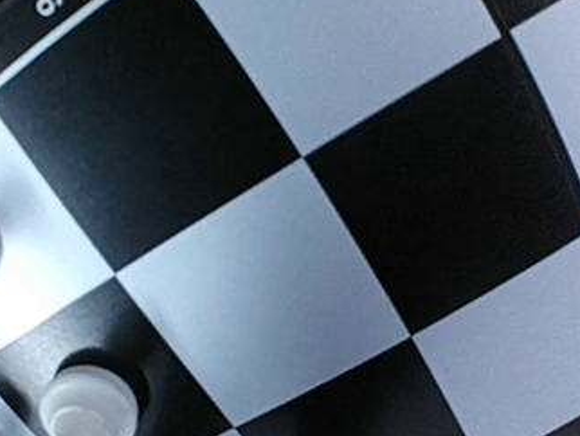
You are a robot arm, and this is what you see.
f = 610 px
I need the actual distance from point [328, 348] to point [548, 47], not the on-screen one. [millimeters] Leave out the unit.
53
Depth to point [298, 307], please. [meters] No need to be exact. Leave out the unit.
0.09
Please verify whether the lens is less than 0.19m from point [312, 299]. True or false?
True.
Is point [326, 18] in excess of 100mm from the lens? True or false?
False.
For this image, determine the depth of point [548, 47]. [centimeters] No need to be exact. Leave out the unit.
8
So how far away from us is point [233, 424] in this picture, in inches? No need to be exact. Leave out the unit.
4
